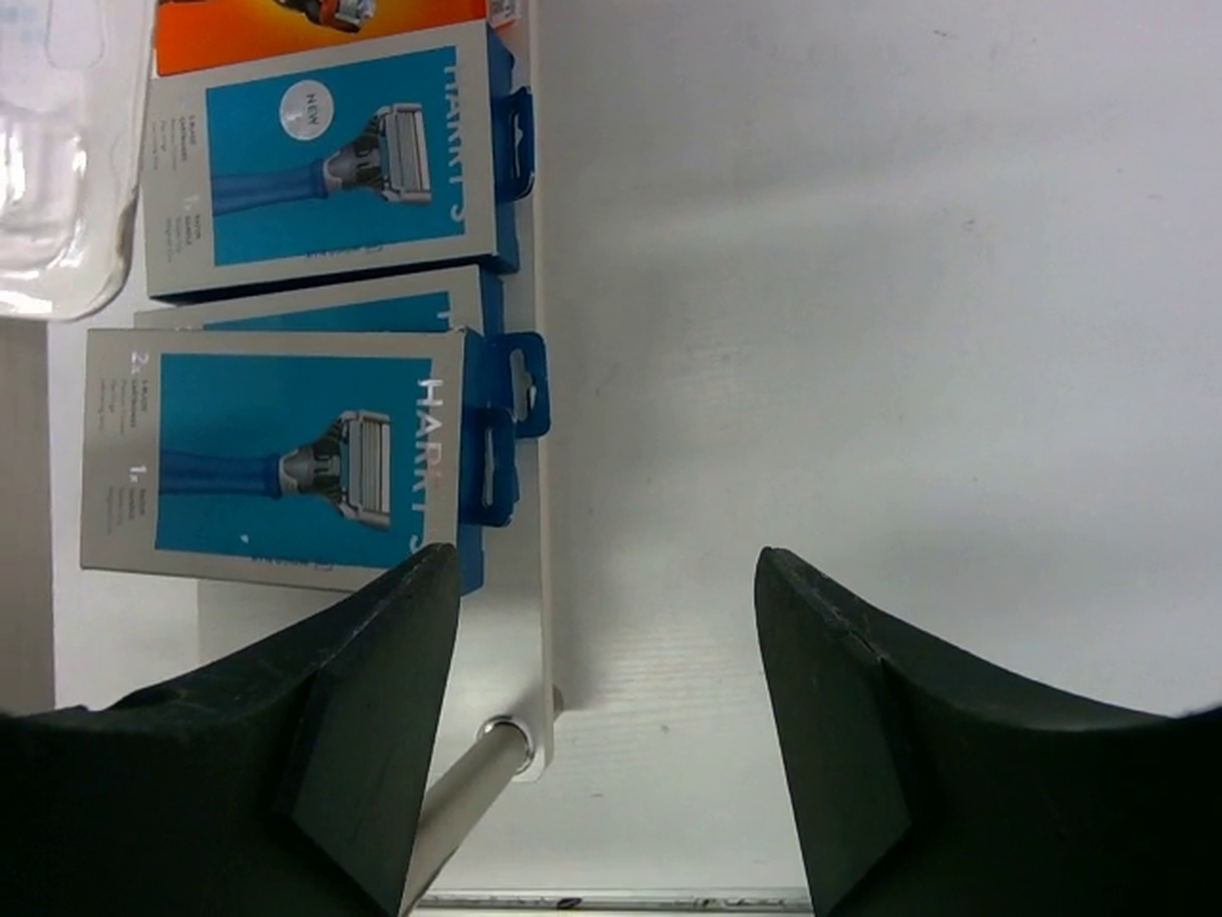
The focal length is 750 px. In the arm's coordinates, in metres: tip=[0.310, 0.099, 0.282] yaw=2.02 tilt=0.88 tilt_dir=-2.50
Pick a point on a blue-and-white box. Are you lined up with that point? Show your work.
Blue-and-white box: at (379, 153)
Spot straight below the gripper: (709, 483)
Error right in the picture: about -0.148 m
Error up in the picture: about 0.159 m
Picture right, in the arm's axes = (cos(yaw), sin(yaw)) = (cos(2.02), sin(2.02)) = (-0.434, 0.901)
Picture up, in the arm's axes = (-sin(yaw), cos(yaw)) = (-0.901, -0.434)
Move = error right * picture right + error up * picture up = -0.148 * (-0.434, 0.901) + 0.159 * (-0.901, -0.434) = (-0.079, -0.202) m
Goal = tip + move = (0.310, 0.099) + (-0.079, -0.202) = (0.231, -0.103) m
Distance to move = sqrt((-0.079)^2 + (-0.202)^2) = 0.217 m
Lined up (within 0.02 m)? 0.217 >= 0.02, so no
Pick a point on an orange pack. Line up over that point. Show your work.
Orange pack: at (201, 33)
Spot straight below the gripper: (709, 483)
Error right in the picture: about -0.253 m
Error up in the picture: about 0.232 m
Picture right, in the arm's axes = (cos(yaw), sin(yaw)) = (cos(2.02), sin(2.02)) = (-0.434, 0.901)
Picture up, in the arm's axes = (-sin(yaw), cos(yaw)) = (-0.901, -0.434)
Move = error right * picture right + error up * picture up = -0.253 * (-0.434, 0.901) + 0.232 * (-0.901, -0.434) = (-0.099, -0.329) m
Goal = tip + move = (0.310, 0.099) + (-0.099, -0.329) = (0.211, -0.230) m
Distance to move = sqrt((-0.099)^2 + (-0.329)^2) = 0.344 m
Lined up already (within 0.02 m)? 0.344 >= 0.02, so no
